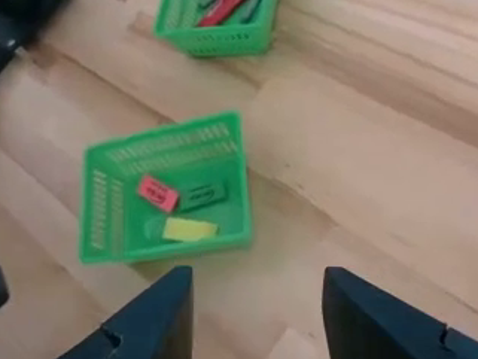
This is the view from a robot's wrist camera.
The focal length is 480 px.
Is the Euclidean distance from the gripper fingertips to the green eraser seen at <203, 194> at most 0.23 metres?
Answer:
no
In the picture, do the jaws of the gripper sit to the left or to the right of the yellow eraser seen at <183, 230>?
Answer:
right
